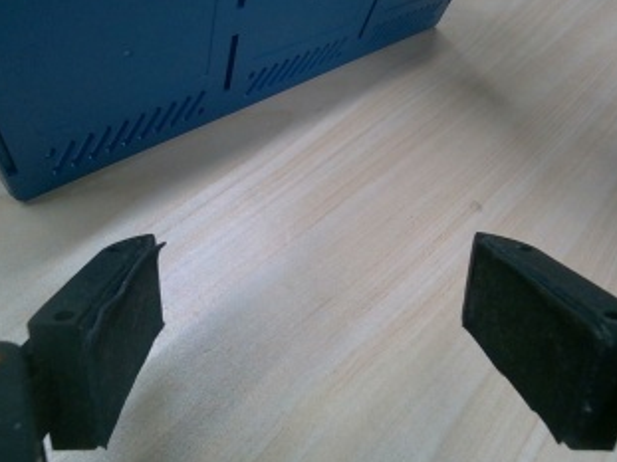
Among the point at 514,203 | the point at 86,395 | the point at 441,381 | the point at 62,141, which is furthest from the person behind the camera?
the point at 514,203

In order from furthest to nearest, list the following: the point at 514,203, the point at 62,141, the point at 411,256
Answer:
the point at 514,203
the point at 411,256
the point at 62,141

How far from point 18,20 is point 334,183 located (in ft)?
0.40

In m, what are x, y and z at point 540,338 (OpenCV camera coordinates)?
(0.041, 0.019, 0.080)

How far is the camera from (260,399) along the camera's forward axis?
0.429 ft

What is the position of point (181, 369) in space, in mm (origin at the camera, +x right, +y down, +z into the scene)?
(-39, 42, 128)

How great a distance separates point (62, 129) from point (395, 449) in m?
0.14

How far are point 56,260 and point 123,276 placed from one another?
0.07 meters

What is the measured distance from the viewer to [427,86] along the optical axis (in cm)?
24.0

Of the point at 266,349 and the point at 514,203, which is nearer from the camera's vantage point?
the point at 266,349

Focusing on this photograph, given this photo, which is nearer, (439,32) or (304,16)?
(304,16)

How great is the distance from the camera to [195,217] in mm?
156

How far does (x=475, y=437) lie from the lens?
0.480 ft

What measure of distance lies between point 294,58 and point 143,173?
0.08 meters

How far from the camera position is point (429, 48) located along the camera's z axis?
0.851 ft

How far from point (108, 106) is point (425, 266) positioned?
0.429 feet

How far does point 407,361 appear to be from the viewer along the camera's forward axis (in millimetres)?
153

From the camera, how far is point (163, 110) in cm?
15.3

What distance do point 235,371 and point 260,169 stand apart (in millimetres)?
82

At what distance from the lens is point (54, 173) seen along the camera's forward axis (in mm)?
138

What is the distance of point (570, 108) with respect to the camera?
271 millimetres

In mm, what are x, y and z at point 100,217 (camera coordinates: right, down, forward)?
(-73, -5, 144)

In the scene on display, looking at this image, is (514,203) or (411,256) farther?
(514,203)
